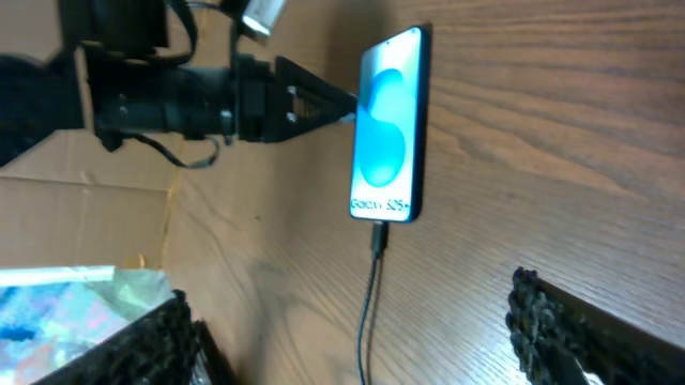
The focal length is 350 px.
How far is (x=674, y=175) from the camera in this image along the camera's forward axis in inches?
6.13

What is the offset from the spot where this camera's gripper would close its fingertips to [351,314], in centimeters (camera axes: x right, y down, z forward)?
(1.1, 7.7, 21.8)

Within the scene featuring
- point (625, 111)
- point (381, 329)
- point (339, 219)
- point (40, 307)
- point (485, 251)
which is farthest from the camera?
point (40, 307)

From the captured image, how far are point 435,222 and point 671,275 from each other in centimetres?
12.7

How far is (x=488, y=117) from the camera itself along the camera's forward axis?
229 millimetres

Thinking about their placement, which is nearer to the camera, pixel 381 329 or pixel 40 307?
pixel 381 329

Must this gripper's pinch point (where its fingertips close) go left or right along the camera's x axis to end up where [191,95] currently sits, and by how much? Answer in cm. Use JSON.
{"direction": "left", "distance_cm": 11.3}

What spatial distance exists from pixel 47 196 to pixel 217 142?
443 millimetres

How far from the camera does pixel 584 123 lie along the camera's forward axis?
18.5 centimetres

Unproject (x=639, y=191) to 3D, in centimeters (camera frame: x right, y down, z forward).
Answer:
(14.4, 0.0, 16.4)

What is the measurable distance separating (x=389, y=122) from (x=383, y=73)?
4.7 cm

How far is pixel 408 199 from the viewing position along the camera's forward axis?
0.263 metres

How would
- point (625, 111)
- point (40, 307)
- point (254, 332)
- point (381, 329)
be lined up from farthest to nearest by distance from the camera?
1. point (40, 307)
2. point (254, 332)
3. point (381, 329)
4. point (625, 111)

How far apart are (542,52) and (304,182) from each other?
0.258m

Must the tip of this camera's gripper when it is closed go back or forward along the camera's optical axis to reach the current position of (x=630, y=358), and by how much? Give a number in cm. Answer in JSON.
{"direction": "back", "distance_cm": 3.4}

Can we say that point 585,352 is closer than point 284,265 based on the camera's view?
Yes

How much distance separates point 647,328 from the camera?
0.517ft

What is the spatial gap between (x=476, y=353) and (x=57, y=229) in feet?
2.934

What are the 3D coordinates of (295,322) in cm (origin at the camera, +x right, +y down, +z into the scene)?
(-4.7, 14.4, 38.0)

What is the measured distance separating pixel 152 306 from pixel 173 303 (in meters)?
1.004

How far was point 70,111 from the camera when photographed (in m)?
0.230

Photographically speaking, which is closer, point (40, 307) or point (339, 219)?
point (339, 219)

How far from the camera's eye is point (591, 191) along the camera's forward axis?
0.180m

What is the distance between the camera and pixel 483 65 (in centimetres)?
23.6

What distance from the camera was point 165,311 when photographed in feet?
0.266

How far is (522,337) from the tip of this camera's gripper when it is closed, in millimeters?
48

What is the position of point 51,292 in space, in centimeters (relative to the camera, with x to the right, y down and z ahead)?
(-66.1, 23.4, 79.1)
